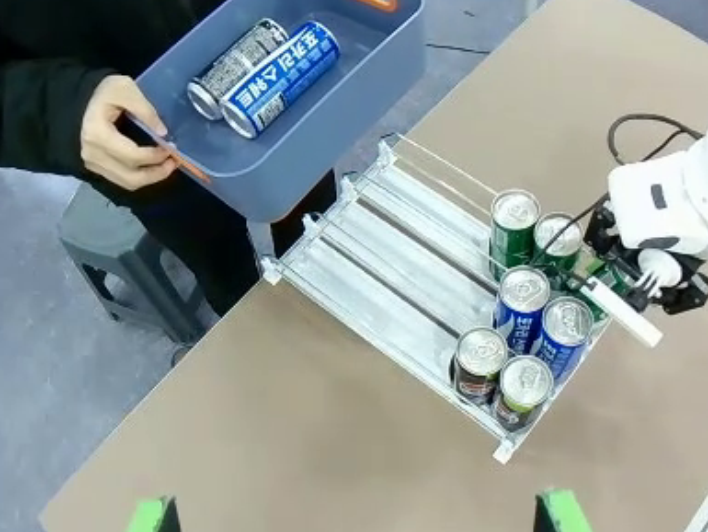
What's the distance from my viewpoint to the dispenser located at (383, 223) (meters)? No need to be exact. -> Roughly 0.86 meters.
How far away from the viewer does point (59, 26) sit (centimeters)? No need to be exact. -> Roughly 64 centimeters.
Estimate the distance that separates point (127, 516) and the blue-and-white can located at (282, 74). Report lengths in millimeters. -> Roughly 535 millimeters.
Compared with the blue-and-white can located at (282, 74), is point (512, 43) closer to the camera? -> Nope.
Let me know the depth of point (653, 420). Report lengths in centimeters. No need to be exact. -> Roughly 70 centimeters.
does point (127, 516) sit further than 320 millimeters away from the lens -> Yep.
